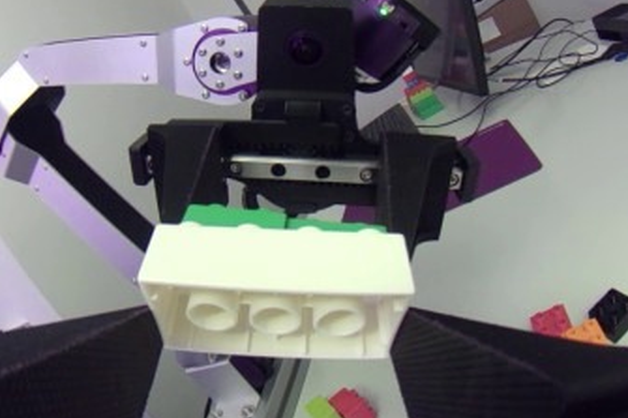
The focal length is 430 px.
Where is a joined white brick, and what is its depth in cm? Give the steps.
Pixel: (276, 285)
Endpoints: (139, 288), (411, 296)
Size in pixels = √((411 − 139)² + (296 − 288)²) = 272 px
Actual size ≈ 6.5 cm
Distance from the camera = focal length × actual size ÷ size in pixels = 430 × 6.5 ÷ 272 = 10.3 cm
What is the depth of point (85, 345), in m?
0.072
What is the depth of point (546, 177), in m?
0.481
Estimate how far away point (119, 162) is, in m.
1.562
